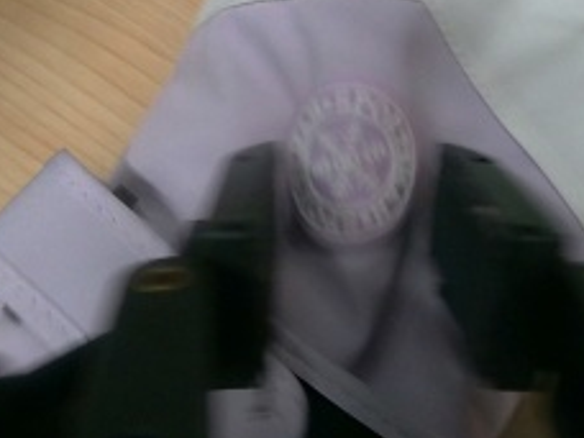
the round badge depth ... 4.7 inches.
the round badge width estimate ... 1.0 inches.
